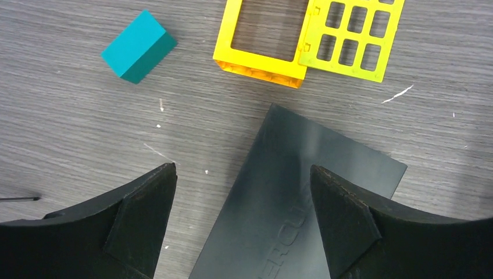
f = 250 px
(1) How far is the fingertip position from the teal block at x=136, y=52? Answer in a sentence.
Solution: Measured from the fingertips, the teal block at x=136, y=52 is 0.121 metres away.
